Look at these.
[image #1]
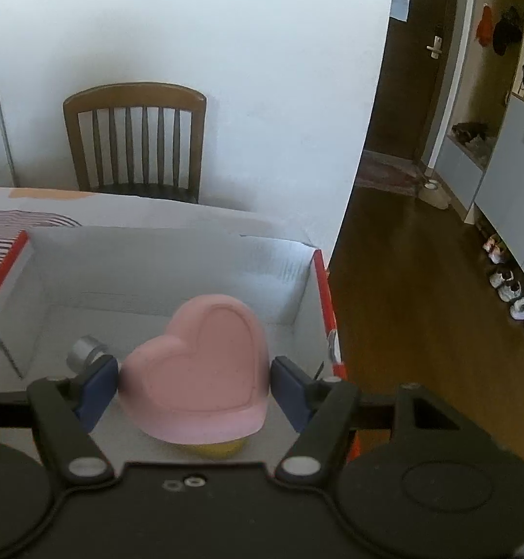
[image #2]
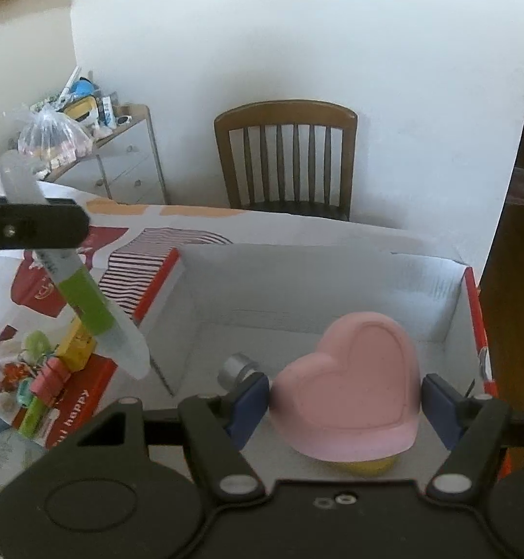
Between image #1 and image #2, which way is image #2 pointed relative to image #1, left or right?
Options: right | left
left
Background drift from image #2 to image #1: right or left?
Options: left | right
left
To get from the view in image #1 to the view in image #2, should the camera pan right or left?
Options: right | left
left
